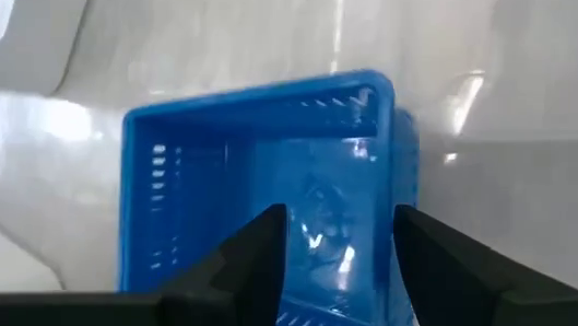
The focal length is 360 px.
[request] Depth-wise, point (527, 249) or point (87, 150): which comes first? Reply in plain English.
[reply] Point (527, 249) is nearer the lens.
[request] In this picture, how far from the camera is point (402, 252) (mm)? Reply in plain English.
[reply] Roughly 96 mm.
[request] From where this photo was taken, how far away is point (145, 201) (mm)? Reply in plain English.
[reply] Estimated at 203 mm.
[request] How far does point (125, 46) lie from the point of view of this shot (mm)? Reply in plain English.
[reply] 282 mm.
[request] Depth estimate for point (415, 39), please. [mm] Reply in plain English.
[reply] Depth: 213 mm.
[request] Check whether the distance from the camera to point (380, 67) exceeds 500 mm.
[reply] Nope
